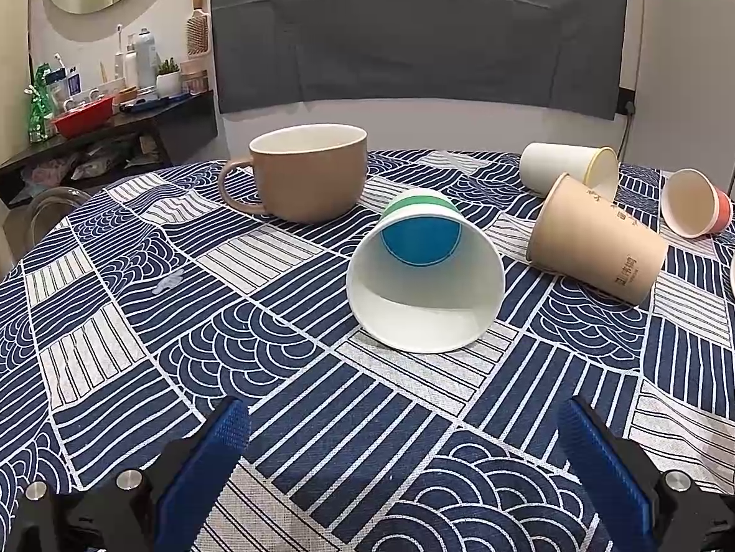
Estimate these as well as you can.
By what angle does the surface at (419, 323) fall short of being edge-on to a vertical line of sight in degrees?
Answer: 88 deg.
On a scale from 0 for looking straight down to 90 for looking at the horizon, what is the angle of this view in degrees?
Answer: 56 deg.
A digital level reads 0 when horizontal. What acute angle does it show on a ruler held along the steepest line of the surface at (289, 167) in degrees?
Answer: 86 deg.
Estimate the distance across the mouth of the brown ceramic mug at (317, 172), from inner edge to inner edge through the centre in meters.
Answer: 0.091 m.
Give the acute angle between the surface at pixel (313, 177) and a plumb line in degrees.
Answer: 7 deg.
